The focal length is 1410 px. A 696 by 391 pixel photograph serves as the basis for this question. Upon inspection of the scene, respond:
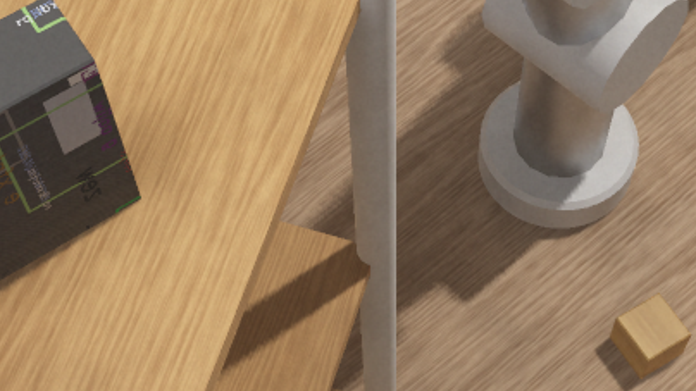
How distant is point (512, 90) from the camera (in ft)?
3.225

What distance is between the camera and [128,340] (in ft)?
1.447

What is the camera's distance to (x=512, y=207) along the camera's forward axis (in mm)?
964

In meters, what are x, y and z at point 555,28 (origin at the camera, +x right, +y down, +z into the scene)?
(0.115, -0.092, 0.779)

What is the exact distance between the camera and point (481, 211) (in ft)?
3.212

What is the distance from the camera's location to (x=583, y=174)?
0.950 metres

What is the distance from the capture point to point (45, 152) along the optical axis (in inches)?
16.16

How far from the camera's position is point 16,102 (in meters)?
0.384

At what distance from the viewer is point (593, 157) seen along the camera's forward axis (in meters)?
0.938

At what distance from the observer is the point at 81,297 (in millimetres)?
448
